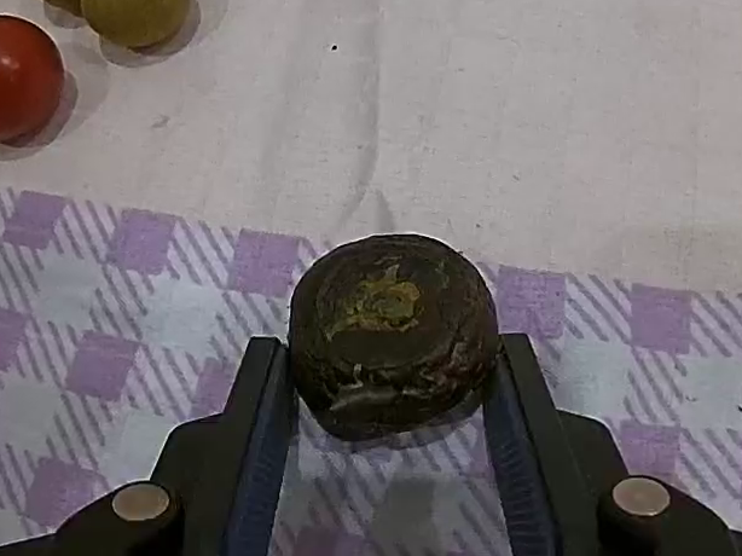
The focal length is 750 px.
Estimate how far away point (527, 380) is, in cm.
10.3
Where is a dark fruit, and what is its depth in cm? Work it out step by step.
Location: (392, 334)
Opposite edges: (290, 360), (494, 306)
Apparent size = √((494 - 290)² + (360 - 306)²) = 211 px
Actual size ≈ 3.3 cm
Depth = focal length × actual size / apparent size = 750 × 3.3 / 211 = 11.7 cm
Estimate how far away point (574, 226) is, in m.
0.140
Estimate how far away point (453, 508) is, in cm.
11.6
